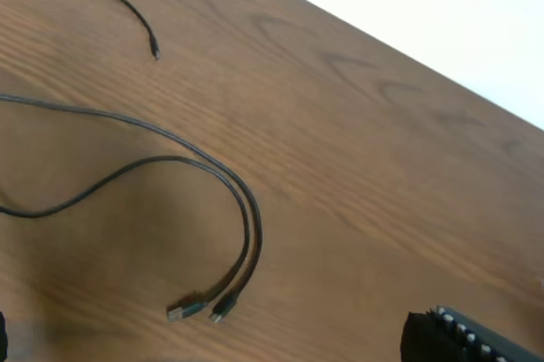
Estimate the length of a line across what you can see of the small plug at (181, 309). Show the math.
Physical size ≈ 3.5 cm
Endpoints: (168, 316), (203, 298)
Apparent size = √((203 - 168)² + (316 - 298)²) = 39 px
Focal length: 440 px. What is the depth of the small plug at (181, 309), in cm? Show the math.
Depth = focal length · physical size / apparent size = 440 · 3.5 / 39 = 39.5 cm
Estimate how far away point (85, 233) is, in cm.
37.7
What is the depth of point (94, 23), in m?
0.487
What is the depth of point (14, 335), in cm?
32.3
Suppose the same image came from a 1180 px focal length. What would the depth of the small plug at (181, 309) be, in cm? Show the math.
Depth = focal length · physical size / apparent size = 1180 · 3.5 / 39 = 105.9 cm
